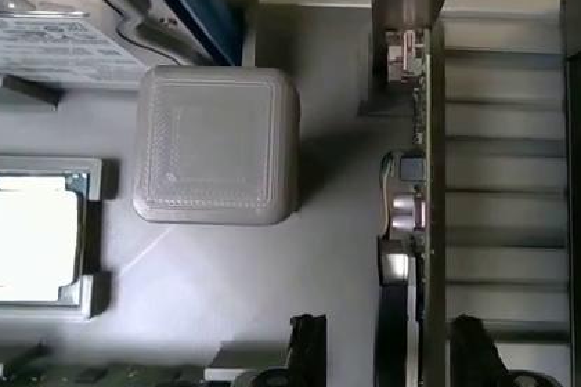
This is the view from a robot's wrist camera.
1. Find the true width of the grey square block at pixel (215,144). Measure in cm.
The grey square block at pixel (215,144): about 2.9 cm.
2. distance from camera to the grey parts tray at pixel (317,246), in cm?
Approximately 23.2 cm.
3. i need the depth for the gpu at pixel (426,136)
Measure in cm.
It's 16.2 cm away.
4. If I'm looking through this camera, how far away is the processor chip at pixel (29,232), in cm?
21.7 cm.
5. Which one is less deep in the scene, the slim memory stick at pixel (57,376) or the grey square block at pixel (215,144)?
The grey square block, I think.
